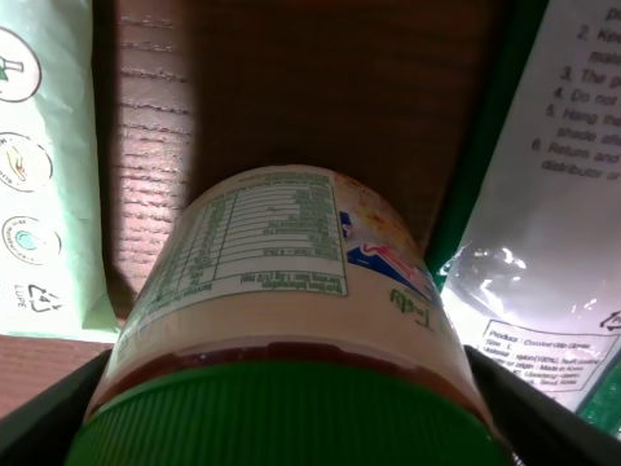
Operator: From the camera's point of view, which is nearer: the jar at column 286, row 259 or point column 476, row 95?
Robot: The jar at column 286, row 259.
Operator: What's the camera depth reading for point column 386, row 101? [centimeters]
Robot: 9.5 centimetres.
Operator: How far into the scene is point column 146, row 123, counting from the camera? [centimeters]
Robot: 9.6 centimetres.
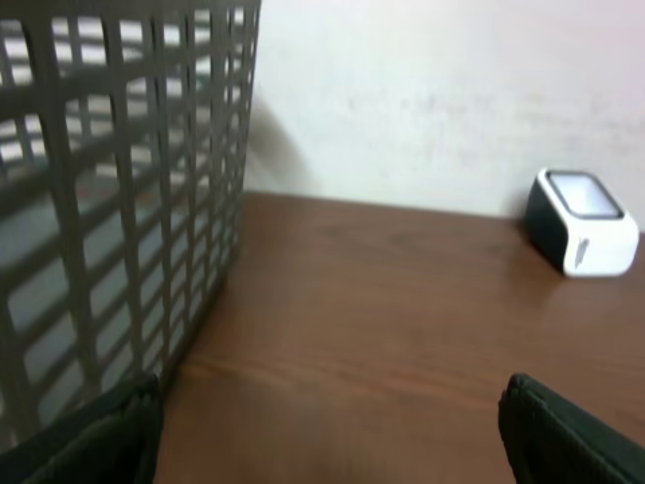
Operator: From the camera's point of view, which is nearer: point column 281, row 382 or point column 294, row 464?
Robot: Point column 294, row 464.
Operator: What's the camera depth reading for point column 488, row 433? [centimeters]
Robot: 29.8 centimetres.
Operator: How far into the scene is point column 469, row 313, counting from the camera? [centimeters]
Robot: 41.7 centimetres.
